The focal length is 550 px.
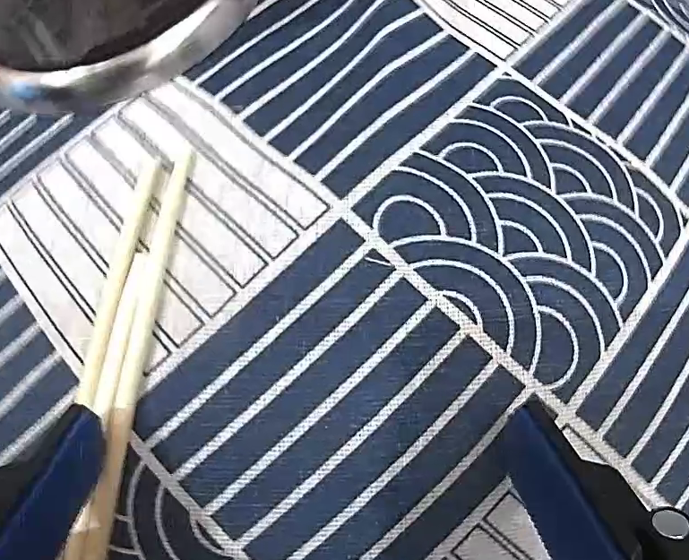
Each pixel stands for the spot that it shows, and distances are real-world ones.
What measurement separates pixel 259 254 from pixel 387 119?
0.053 m

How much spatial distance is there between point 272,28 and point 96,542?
0.156m

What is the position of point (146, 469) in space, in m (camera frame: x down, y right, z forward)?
(0.044, -0.045, 0.116)

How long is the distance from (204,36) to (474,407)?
0.434 ft

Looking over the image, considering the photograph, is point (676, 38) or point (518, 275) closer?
point (518, 275)

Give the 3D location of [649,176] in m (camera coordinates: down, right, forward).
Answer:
(-0.029, 0.091, 0.144)

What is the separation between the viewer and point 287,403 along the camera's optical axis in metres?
0.122

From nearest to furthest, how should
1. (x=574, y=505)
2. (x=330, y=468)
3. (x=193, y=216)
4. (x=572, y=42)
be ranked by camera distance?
1. (x=574, y=505)
2. (x=330, y=468)
3. (x=193, y=216)
4. (x=572, y=42)

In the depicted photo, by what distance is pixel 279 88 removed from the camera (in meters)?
0.153

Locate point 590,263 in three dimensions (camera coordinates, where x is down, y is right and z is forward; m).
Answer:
(-0.004, 0.065, 0.135)

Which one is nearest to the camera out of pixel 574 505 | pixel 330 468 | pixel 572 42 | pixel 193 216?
pixel 574 505

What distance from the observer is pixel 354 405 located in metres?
0.122

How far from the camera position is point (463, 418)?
121mm

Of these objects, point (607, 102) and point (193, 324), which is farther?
point (607, 102)

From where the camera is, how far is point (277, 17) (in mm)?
164

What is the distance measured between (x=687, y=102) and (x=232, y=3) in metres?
0.157

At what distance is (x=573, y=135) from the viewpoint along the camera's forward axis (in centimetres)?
14.9

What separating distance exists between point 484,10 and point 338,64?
0.057 meters

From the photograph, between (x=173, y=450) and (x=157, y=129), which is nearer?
(x=173, y=450)

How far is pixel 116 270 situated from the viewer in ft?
0.436

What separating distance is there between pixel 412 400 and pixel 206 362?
0.159ft

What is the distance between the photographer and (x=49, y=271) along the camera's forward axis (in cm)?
13.3

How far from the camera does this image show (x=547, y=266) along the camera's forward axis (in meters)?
0.134
